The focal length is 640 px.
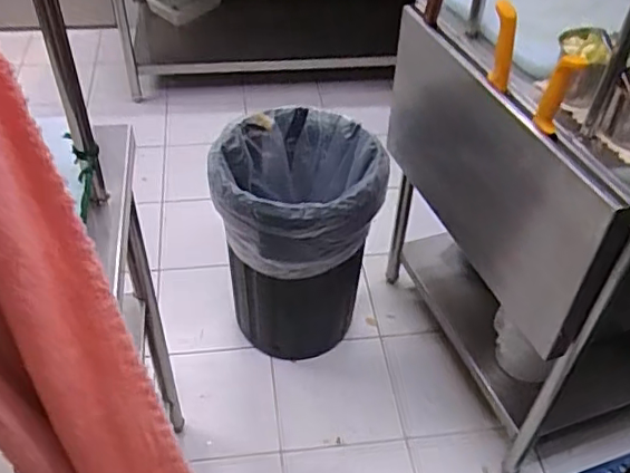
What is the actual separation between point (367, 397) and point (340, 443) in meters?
0.155

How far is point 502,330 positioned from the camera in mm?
1457

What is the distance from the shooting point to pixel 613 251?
94.0 cm

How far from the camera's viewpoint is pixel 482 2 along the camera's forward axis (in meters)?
1.192

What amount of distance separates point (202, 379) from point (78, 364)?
1219 mm

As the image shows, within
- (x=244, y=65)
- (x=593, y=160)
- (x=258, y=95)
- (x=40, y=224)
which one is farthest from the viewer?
(x=258, y=95)

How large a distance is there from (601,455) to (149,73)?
1826 millimetres

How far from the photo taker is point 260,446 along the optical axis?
1507 millimetres

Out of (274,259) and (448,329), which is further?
(448,329)

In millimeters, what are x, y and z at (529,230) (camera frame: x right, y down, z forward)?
(442, -13, 1326)

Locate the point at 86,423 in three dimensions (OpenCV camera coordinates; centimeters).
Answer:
(-16.0, 13.1, 45.0)

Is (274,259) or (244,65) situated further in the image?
(244,65)

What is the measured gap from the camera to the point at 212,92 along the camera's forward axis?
2453 millimetres

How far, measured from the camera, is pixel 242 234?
1364mm

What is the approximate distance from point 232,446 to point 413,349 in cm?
55.2

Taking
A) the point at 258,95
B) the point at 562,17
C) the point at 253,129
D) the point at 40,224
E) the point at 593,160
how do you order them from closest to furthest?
the point at 40,224 < the point at 593,160 < the point at 562,17 < the point at 253,129 < the point at 258,95

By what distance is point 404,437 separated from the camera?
156.7 centimetres

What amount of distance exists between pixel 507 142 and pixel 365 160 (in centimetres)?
35.3

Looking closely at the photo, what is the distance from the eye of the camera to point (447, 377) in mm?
1683

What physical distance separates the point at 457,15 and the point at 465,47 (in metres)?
0.188

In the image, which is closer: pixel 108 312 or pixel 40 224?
pixel 40 224

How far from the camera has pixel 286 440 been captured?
1.526 meters

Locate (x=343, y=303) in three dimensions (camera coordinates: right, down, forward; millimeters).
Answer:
(69, 162, 1540)
